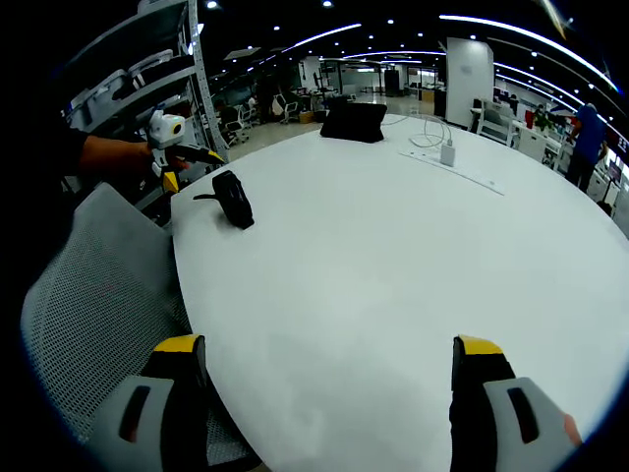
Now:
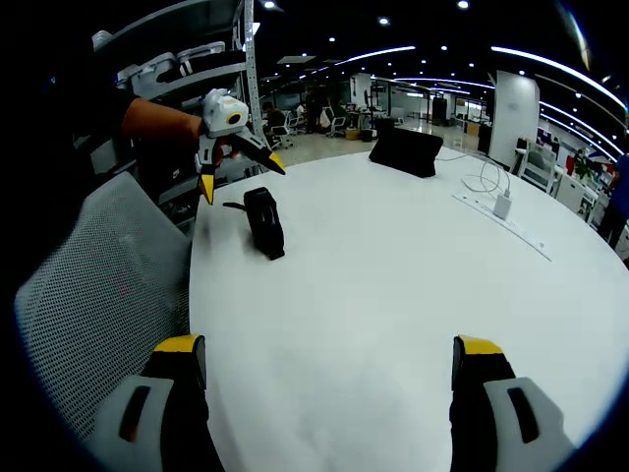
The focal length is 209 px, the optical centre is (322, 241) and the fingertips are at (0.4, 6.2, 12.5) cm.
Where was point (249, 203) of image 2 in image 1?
[217, 185]
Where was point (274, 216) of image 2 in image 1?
[241, 192]
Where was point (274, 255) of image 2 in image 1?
[246, 224]
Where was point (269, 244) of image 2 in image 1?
[240, 217]
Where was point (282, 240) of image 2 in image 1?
[250, 211]
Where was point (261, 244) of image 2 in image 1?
[233, 218]
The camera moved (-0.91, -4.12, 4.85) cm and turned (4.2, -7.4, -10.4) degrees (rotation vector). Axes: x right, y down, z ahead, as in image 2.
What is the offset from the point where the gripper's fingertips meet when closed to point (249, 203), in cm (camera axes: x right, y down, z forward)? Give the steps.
Match in image 1: (217, 185)
Lens distortion: too large to triangulate
Estimated depth ≈ 29.8 cm
Right of the camera ≈ -11.1 cm
Down from the camera ≈ -5.8 cm
From the fingertips = (right, down, depth) - fingertips = (-11.1, -5.8, 29.8) - (0.4, 6.2, 12.5) = (-11.5, -12.0, 17.3) cm
Between the fingers? no
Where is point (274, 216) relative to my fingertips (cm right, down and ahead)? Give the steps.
Match in image 1: (241, 192)
Lens distortion: too large to triangulate
Estimated depth ≈ 29.8 cm
Right of the camera ≈ -7.0 cm
Down from the camera ≈ -3.6 cm
From the fingertips = (right, down, depth) - fingertips = (-7.0, -3.6, 29.8) - (0.4, 6.2, 12.5) = (-7.4, -9.8, 17.3) cm
Between the fingers? no
